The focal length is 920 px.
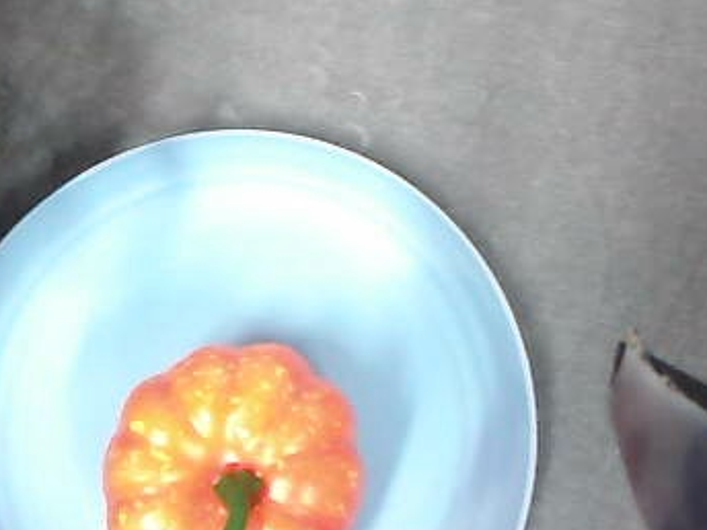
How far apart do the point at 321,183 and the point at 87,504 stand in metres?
0.138

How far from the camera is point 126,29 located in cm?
37.0

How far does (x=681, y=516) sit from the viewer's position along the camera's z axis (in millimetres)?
118

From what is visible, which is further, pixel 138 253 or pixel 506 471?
pixel 138 253

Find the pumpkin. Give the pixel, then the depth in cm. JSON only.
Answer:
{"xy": [235, 473], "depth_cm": 26.8}

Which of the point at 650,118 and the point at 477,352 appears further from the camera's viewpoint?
the point at 650,118

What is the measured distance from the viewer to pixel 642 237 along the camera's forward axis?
0.350 metres

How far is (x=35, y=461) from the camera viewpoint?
32.2cm

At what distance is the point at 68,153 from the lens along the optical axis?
35.5cm

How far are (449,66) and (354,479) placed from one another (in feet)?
0.567

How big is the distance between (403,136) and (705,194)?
0.373 feet

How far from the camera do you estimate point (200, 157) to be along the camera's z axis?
1.095ft

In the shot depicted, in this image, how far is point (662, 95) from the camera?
1.197ft

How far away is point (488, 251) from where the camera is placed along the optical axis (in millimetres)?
348

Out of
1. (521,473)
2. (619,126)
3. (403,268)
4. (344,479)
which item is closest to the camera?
(344,479)

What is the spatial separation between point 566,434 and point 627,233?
78 millimetres

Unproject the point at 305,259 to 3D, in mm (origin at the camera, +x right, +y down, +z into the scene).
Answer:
(-18, -2, 342)

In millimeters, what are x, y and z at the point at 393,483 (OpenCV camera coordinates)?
(13, 74, 323)
